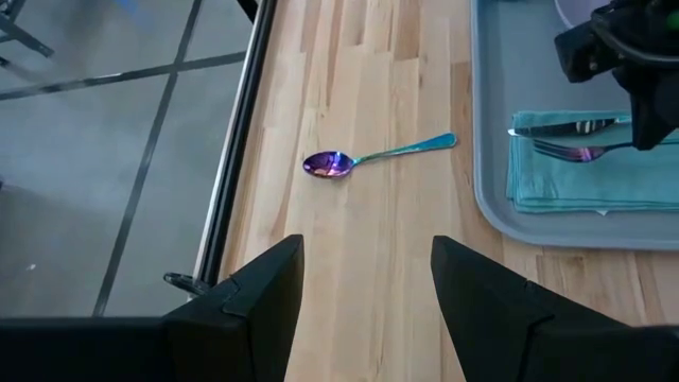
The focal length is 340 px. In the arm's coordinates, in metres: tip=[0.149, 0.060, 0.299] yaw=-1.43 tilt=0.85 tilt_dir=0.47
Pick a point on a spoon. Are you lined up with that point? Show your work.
Spoon: at (329, 163)
Where the gripper would land if lowered straight down: (451, 323)
Offset right in the image: about -0.131 m
Offset up in the image: about 0.205 m
Image right, in the arm's axes = (cos(yaw), sin(yaw)) = (cos(-1.43), sin(-1.43)) = (0.140, -0.990)
Image up, in the arm's axes = (-sin(yaw), cos(yaw)) = (0.990, 0.140)
Move = offset right * image right + offset up * image up = -0.131 * (0.140, -0.990) + 0.205 * (0.990, 0.140) = (0.185, 0.158) m
Target = tip + move = (0.149, 0.060) + (0.185, 0.158) = (0.334, 0.218) m
Length of the move = sqrt(0.185^2 + 0.158^2) = 0.243 m
Lined up (within 0.02 m)? 0.243 >= 0.02, so no
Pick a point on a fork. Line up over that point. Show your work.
Fork: at (586, 154)
Where the gripper would land if lowered straight down: (451, 323)
Offset right in the image: about 0.167 m
Offset up in the image: about 0.167 m
Image right, in the arm's axes = (cos(yaw), sin(yaw)) = (cos(-1.43), sin(-1.43)) = (0.140, -0.990)
Image up, in the arm's axes = (-sin(yaw), cos(yaw)) = (0.990, 0.140)
Move = offset right * image right + offset up * image up = 0.167 * (0.140, -0.990) + 0.167 * (0.990, 0.140) = (0.189, -0.142) m
Target = tip + move = (0.149, 0.060) + (0.189, -0.142) = (0.338, -0.082) m
Length of the move = sqrt(0.189^2 + (-0.142)^2) = 0.236 m
Lined up before moving (within 0.02 m)? 0.236 >= 0.02, so no
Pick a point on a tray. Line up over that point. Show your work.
Tray: at (520, 79)
Where the gripper would land if lowered straight down: (451, 323)
Offset right in the image: about 0.126 m
Offset up in the image: about 0.288 m
Image right, in the arm's axes = (cos(yaw), sin(yaw)) = (cos(-1.43), sin(-1.43)) = (0.140, -0.990)
Image up, in the arm's axes = (-sin(yaw), cos(yaw)) = (0.990, 0.140)
Move = offset right * image right + offset up * image up = 0.126 * (0.140, -0.990) + 0.288 * (0.990, 0.140) = (0.303, -0.084) m
Target = tip + move = (0.149, 0.060) + (0.303, -0.084) = (0.452, -0.024) m
Length of the move = sqrt(0.303^2 + (-0.084)^2) = 0.314 m
Lined up before moving (within 0.02 m)? 0.314 >= 0.02, so no
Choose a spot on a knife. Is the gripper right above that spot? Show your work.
Knife: at (580, 127)
Where the gripper would land if lowered straight down: (451, 323)
Offset right in the image: about 0.170 m
Offset up in the image: about 0.200 m
Image right, in the arm's axes = (cos(yaw), sin(yaw)) = (cos(-1.43), sin(-1.43)) = (0.140, -0.990)
Image up, in the arm's axes = (-sin(yaw), cos(yaw)) = (0.990, 0.140)
Move = offset right * image right + offset up * image up = 0.170 * (0.140, -0.990) + 0.200 * (0.990, 0.140) = (0.222, -0.140) m
Target = tip + move = (0.149, 0.060) + (0.222, -0.140) = (0.371, -0.080) m
Length of the move = sqrt(0.222^2 + (-0.140)^2) = 0.262 m
Lined up (within 0.02 m)? 0.262 >= 0.02, so no
